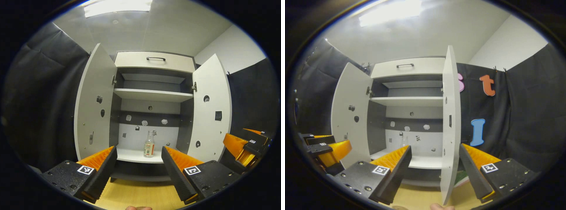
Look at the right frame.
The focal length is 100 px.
The depth of the bottle at pixel (404, 141) is 74.4 cm.
For the surface at (422, 142) versus the surface at (354, 127), closer to the camera is the surface at (354, 127).
Seen from the camera, the surface at (410, 110) lies further off than the surface at (455, 157) by about 59.7 cm.
Along the camera's viewing axis, the surface at (492, 45) is 99.2 cm out.
Between the surface at (496, 86) and the surface at (364, 138), the greater distance from the camera belongs to the surface at (496, 86).
